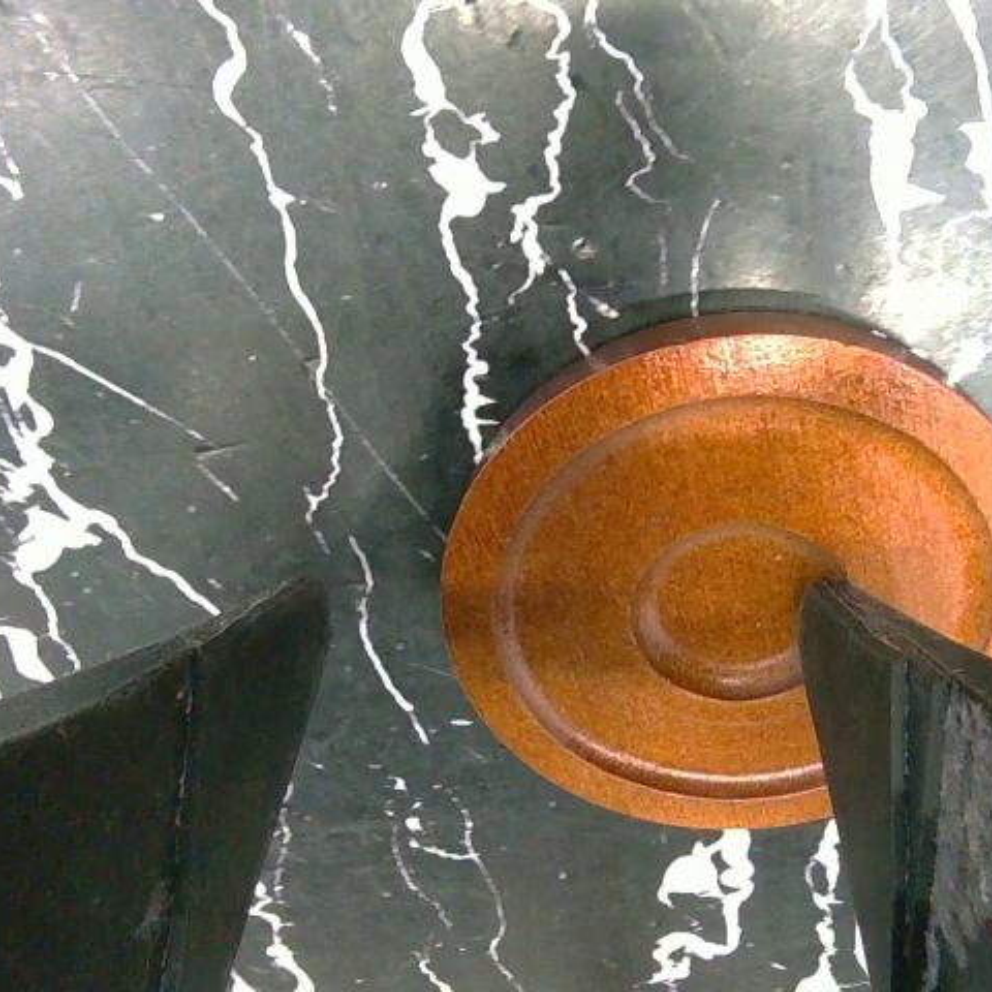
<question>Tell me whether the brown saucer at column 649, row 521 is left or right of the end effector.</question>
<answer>Right</answer>
